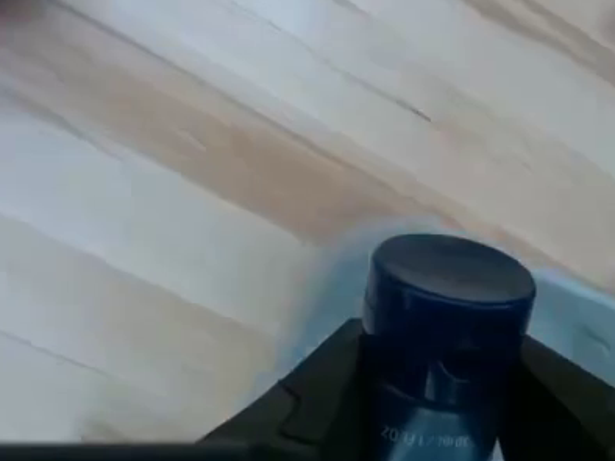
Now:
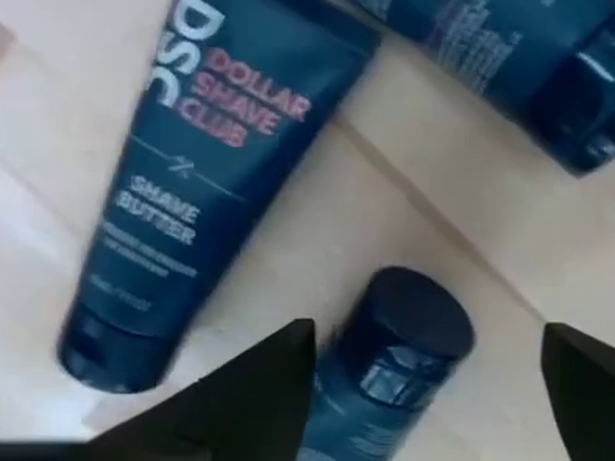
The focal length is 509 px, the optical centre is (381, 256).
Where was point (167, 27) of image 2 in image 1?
out of view
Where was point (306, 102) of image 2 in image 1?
out of view
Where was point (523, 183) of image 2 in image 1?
out of view
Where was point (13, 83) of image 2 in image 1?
out of view
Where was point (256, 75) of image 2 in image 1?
out of view
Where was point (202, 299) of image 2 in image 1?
out of view
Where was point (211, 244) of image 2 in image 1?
out of view
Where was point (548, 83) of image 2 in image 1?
out of view
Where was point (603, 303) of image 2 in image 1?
out of view
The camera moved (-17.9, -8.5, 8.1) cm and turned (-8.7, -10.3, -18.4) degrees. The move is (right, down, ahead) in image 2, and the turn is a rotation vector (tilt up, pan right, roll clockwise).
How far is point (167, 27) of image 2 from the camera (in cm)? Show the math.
Match in image 1: out of view, so can't triangulate
Depth by eye ~ 10.8 cm
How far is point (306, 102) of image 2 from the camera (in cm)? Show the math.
Match in image 1: out of view, so can't triangulate
Depth by eye ~ 10.8 cm
